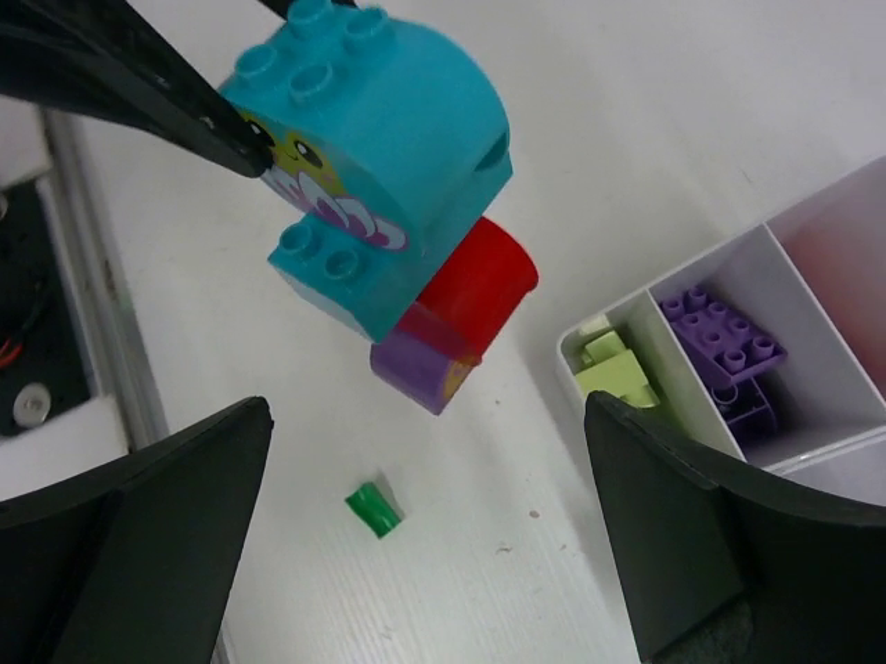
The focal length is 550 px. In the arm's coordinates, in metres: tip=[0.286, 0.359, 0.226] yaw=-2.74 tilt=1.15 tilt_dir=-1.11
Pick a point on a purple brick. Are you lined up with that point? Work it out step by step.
Purple brick: pixel (429, 376)
Where the gripper would land, going straight down: (441, 418)
Error right in the image ≈ -0.002 m
Error up in the image ≈ 0.012 m
Image right, in the arm's axes = (cos(yaw), sin(yaw)) = (cos(-2.74), sin(-2.74)) = (-0.920, -0.391)
Image up, in the arm's axes = (-sin(yaw), cos(yaw)) = (0.391, -0.920)
Move = error right × image right + error up × image up = -0.002 × (-0.920, -0.391) + 0.012 × (0.391, -0.920) = (0.007, -0.010) m
New position = tip + move = (0.286, 0.359) + (0.007, -0.010) = (0.293, 0.349) m
Distance to move = √(0.007² + (-0.010)²) = 0.012 m
Lined up (within 0.02 m)? 0.012 < 0.02, so yes
